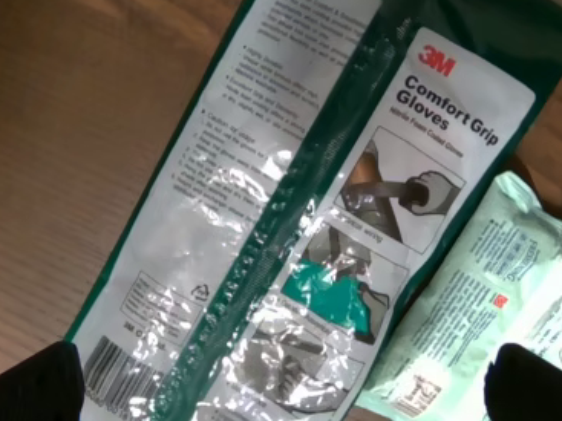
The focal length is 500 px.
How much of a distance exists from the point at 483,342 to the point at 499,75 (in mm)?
116

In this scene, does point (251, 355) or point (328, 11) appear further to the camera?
point (251, 355)

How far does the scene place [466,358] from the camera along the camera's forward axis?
220mm

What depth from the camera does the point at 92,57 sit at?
0.756ft

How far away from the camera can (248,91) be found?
21.8cm

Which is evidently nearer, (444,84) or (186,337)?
(444,84)

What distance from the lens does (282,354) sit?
231 mm

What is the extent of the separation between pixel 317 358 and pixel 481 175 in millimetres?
111

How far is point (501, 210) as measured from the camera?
0.215 metres

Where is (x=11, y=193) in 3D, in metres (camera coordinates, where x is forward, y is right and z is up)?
(0.242, -0.132, 0.008)

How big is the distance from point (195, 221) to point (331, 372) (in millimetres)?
93

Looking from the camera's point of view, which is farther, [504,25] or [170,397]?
[170,397]

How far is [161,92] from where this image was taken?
9.11 inches

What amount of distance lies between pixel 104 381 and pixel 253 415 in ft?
0.239

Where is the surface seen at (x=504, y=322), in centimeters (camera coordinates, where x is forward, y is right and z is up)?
(21.6, 9.7, -4.8)

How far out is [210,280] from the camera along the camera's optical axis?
9.01 inches

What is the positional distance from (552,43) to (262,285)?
0.167m

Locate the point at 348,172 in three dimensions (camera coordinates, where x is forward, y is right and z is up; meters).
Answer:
(0.214, 0.029, 0.017)

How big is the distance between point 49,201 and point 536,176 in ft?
0.762

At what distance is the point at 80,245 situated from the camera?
0.244 metres

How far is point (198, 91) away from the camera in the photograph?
22.3cm
